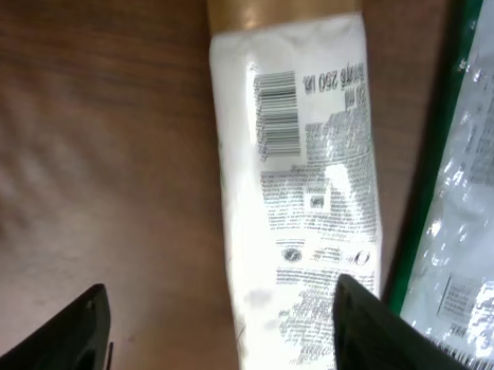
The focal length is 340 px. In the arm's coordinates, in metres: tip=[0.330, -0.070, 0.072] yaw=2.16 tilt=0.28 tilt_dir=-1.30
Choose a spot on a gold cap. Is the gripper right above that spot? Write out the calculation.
Gold cap: at (241, 8)
Where the gripper would land: (238, 235)
Error right in the image ≈ -0.002 m
Error up in the image ≈ 0.077 m
Image right, in the arm's axes = (cos(yaw), sin(yaw)) = (cos(2.16), sin(2.16)) = (-0.556, 0.831)
Image up, in the arm's axes = (-sin(yaw), cos(yaw)) = (-0.831, -0.556)
Move = error right × image right + error up × image up = -0.002 × (-0.556, 0.831) + 0.077 × (-0.831, -0.556) = (-0.063, -0.044) m
Target = tip + move = (0.330, -0.070) + (-0.063, -0.044) = (0.267, -0.114) m
Length of the move = √((-0.063)² + (-0.044)²) = 0.077 m
Lined up (within 0.02 m)? 0.077 ≥ 0.02, so no
